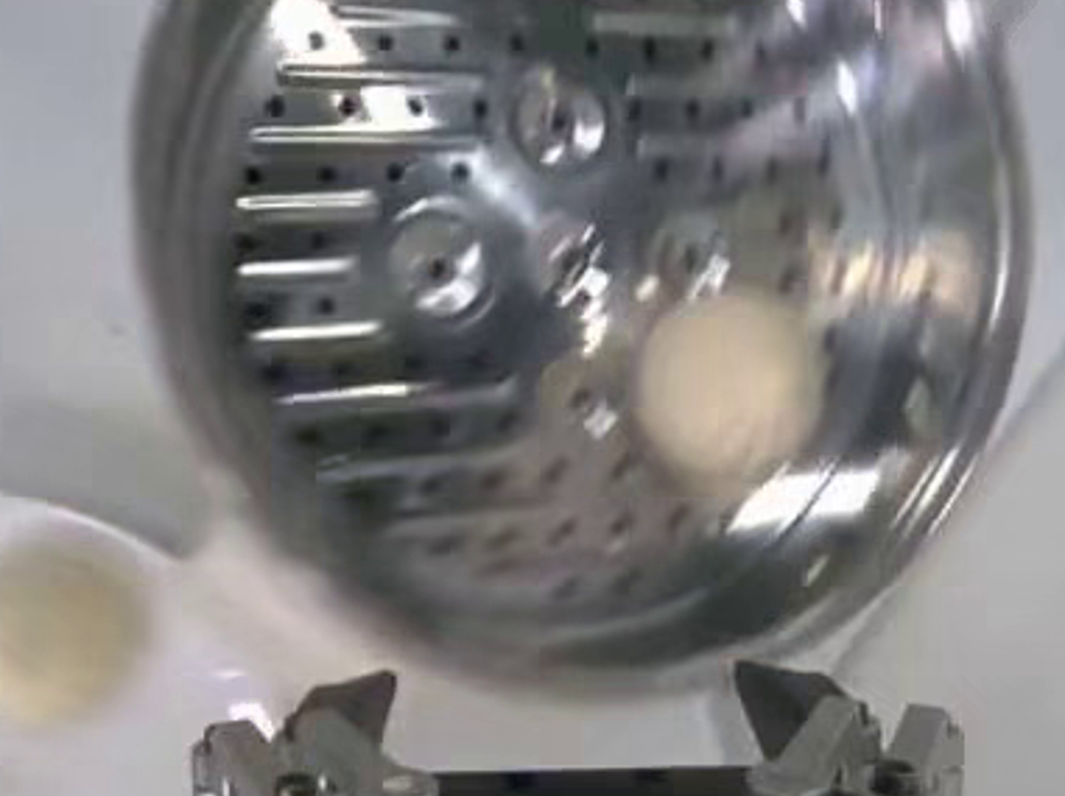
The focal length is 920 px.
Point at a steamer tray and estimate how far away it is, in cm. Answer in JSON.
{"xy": [568, 297], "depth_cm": 35.0}
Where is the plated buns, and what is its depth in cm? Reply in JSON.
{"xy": [46, 635], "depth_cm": 43.6}
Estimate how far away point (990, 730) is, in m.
0.58
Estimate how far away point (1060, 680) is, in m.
0.59
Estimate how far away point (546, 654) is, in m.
0.31
